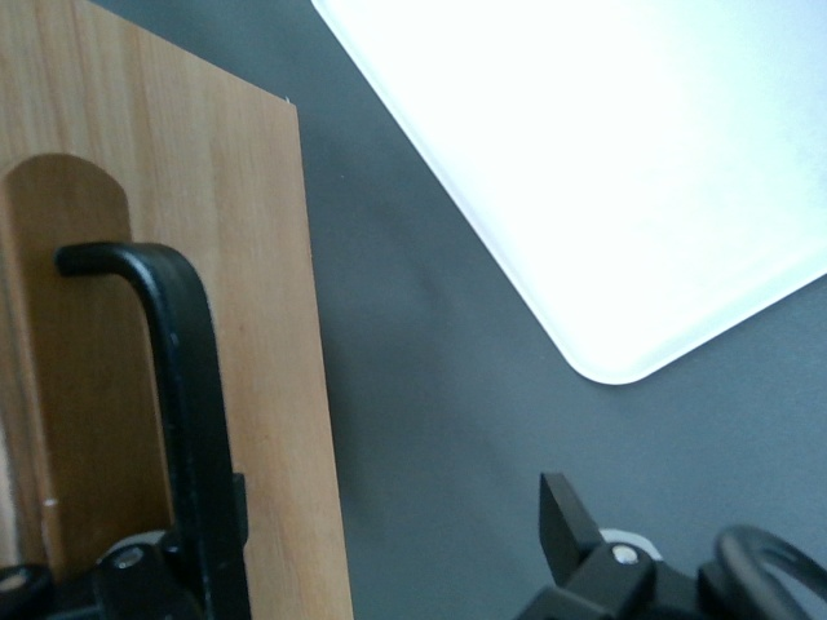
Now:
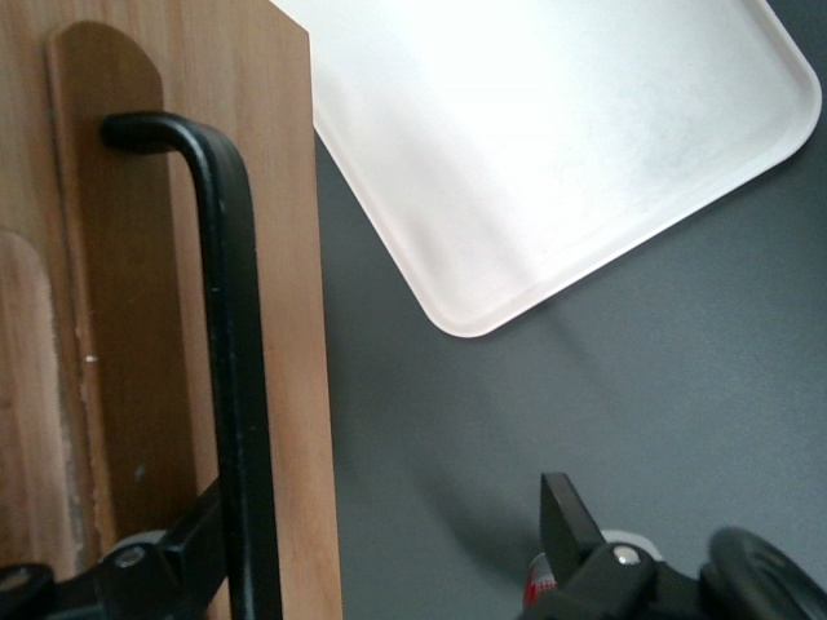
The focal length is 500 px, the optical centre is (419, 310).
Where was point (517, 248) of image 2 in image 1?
[667, 284]
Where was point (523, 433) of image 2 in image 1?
[684, 488]
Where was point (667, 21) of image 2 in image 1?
out of view
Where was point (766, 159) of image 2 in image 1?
out of view
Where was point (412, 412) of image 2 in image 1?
[550, 467]
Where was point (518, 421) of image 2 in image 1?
[677, 475]
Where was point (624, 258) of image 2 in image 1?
[800, 289]
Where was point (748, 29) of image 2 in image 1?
out of view
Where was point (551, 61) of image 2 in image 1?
[698, 77]
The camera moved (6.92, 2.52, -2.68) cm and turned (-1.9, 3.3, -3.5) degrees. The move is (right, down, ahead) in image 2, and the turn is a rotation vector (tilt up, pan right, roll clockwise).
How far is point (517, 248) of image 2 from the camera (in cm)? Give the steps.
In image 1: (667, 284)
Lens distortion: small
Without the rotation = (667, 284) rotated by (1.9, -3.3, 3.5) degrees = (634, 282)
Parallax in x = 634 - 517 = 117 px
Pixels from centre = 634 - 419 = 215 px
Depth = (focal length × move right - pixels from centre × move ahead) / parallax = (500 × 6.92 - 215 × (-2.68)) / 117 = (3460 - (-576.2)) / 117 = 4036.2 / 117 = 34.5 cm
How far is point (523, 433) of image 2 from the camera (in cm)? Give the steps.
In image 1: (684, 488)
Lens distortion: small
Without the rotation = (684, 488) rotated by (1.9, -3.3, 3.5) degrees = (635, 479)
Parallax in x = 635 - 523 = 112 px
Pixels from centre = 635 - 419 = 216 px
Depth = (focal length × move right - pixels from centre × move ahead) / parallax = (500 × 6.92 - 216 × (-2.68)) / 112 = (3460 - (-578.88)) / 112 = 4038.88 / 112 = 36.1 cm
